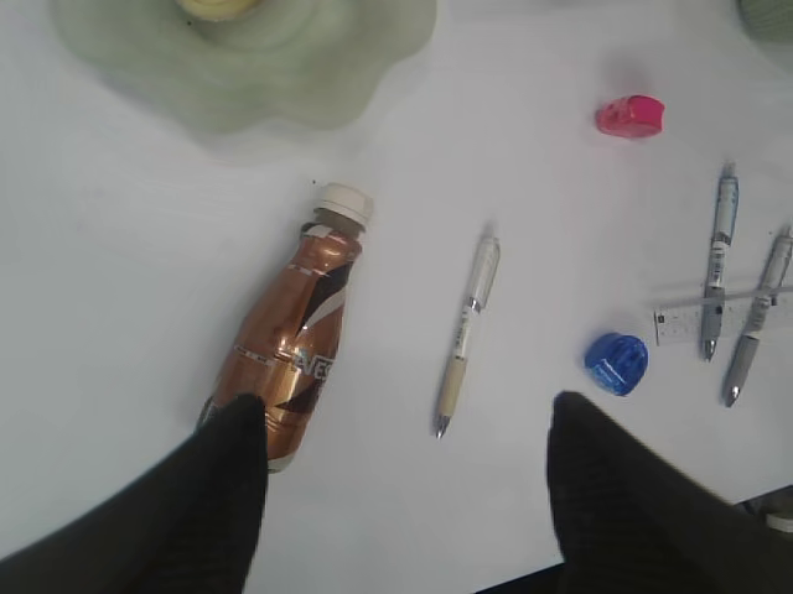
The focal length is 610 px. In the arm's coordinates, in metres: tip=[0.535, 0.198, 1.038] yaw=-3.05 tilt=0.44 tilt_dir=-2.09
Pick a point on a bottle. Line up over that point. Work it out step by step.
Bottle: pixel (290, 342)
Going straight down, the gripper lands at: (299, 332)
Gap right in the image ≈ -0.004 m
Gap up in the image ≈ -0.005 m
Image right, in the arm's axes = (cos(yaw), sin(yaw)) = (cos(-3.05), sin(-3.05)) = (-0.996, -0.091)
Image up, in the arm's axes = (-sin(yaw), cos(yaw)) = (0.091, -0.996)
Move = gap right * image right + gap up * image up = -0.004 * (-0.996, -0.091) + (-0.005) * (0.091, -0.996) = (0.004, 0.005) m
Target = tip + move = (0.535, 0.198) + (0.004, 0.005) = (0.539, 0.203) m
Length of the move = sqrt(0.004^2 + 0.005^2) = 0.006 m
Lined up before moving (within 0.02 m)? 0.006 < 0.02, so yes
